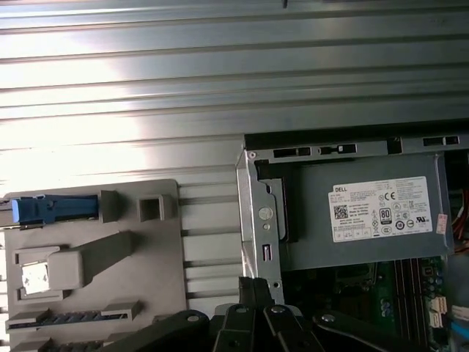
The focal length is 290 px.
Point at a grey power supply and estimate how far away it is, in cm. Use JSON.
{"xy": [366, 219], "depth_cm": 21.7}
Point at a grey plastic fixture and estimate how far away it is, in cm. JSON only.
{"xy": [158, 263], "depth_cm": 36.2}
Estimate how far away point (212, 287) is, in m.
0.367
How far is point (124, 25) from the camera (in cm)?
38.2
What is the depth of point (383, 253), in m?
0.216
